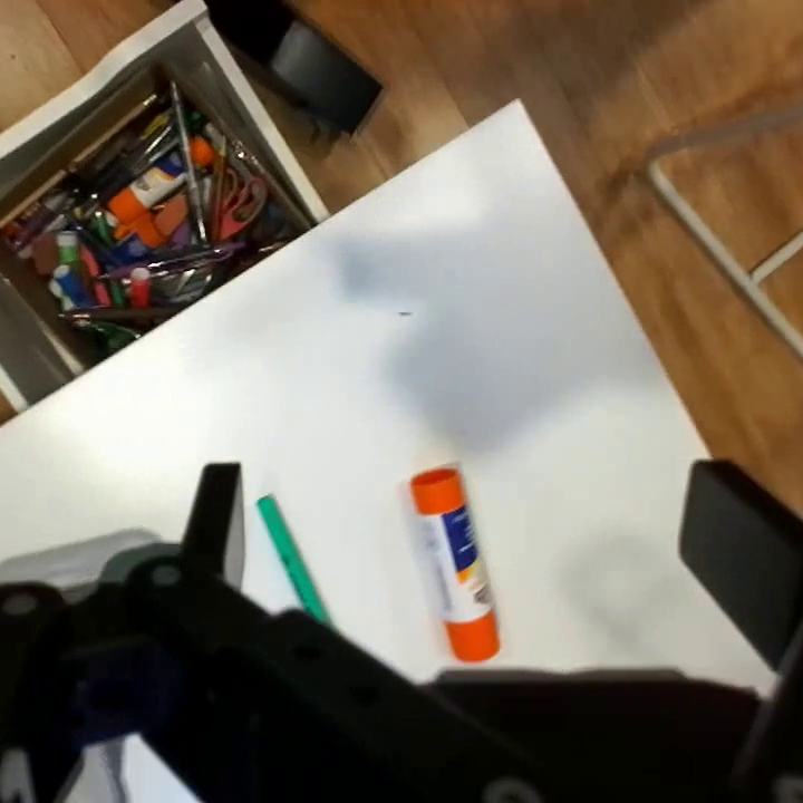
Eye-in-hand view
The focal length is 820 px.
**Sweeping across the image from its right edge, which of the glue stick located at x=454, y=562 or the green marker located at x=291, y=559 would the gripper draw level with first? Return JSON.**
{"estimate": "the glue stick"}

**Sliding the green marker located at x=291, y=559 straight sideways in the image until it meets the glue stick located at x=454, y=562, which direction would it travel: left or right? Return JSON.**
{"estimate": "right"}

